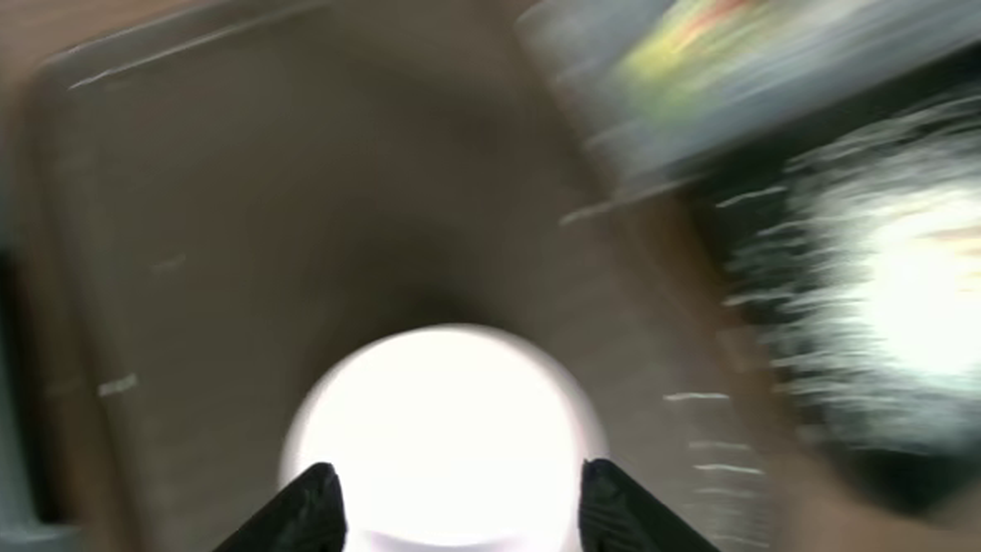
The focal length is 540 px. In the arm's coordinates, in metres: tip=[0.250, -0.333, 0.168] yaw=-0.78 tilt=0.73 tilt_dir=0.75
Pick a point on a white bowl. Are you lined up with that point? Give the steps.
White bowl: pixel (443, 433)
Where the gripper would land, going straight down: (439, 465)
Error right in the image ~ 0.002 m
Error up in the image ~ 0.015 m
Image right, in the arm's axes = (cos(yaw), sin(yaw)) = (cos(-0.78), sin(-0.78)) = (0.711, -0.703)
Image up, in the arm's axes = (-sin(yaw), cos(yaw)) = (0.703, 0.711)
Move = error right * image right + error up * image up = 0.002 * (0.711, -0.703) + 0.015 * (0.703, 0.711) = (0.012, 0.009) m
Target = tip + move = (0.250, -0.333) + (0.012, 0.009) = (0.262, -0.324) m
Length of the move = sqrt(0.012**2 + 0.009**2) = 0.015 m
Lined up (within 0.02 m)? 0.015 < 0.02, so yes
